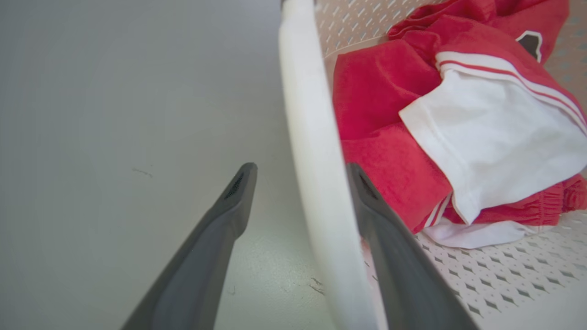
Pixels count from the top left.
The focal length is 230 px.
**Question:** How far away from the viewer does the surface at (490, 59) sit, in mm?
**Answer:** About 124 millimetres from the camera.

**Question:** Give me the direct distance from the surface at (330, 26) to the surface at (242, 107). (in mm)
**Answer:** Estimated: 96 millimetres.

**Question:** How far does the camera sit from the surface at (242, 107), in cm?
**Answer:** About 19.8 centimetres from the camera.

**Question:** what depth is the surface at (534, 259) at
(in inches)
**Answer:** I'd say 5.4 inches.

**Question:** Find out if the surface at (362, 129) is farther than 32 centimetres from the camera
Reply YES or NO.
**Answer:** NO

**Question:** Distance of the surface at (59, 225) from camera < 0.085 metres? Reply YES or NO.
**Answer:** NO

